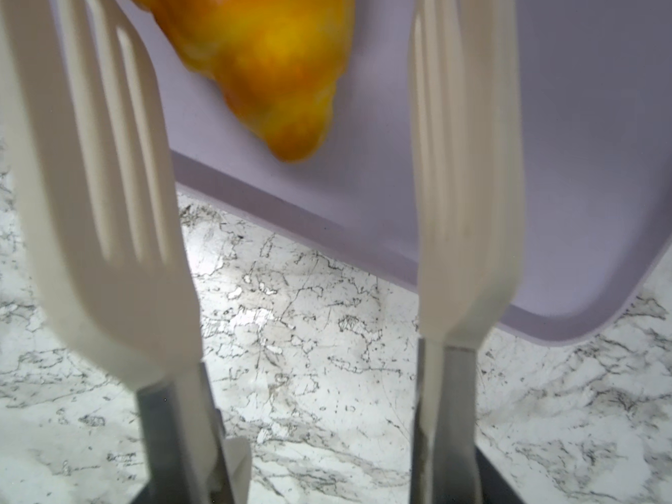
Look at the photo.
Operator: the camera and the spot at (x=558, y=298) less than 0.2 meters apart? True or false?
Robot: true
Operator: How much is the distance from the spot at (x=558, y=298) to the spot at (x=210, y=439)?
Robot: 0.166 meters
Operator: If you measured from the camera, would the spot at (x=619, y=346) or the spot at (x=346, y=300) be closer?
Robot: the spot at (x=346, y=300)
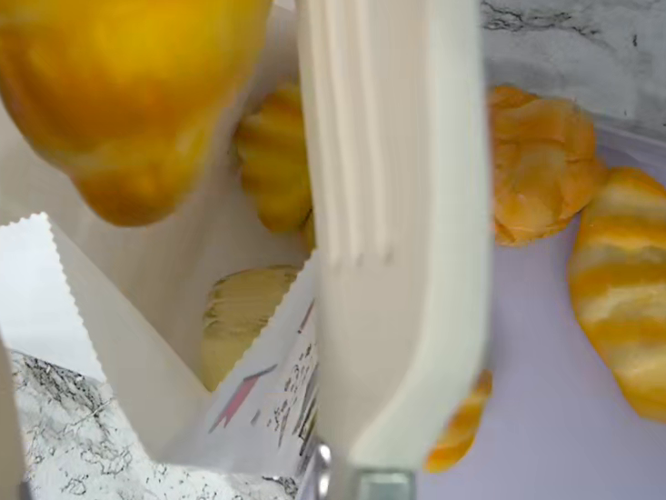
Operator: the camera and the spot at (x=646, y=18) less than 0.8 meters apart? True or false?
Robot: true
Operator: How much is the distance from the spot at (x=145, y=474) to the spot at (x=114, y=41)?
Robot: 0.343 meters
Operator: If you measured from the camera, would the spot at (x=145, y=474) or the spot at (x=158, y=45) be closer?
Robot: the spot at (x=158, y=45)
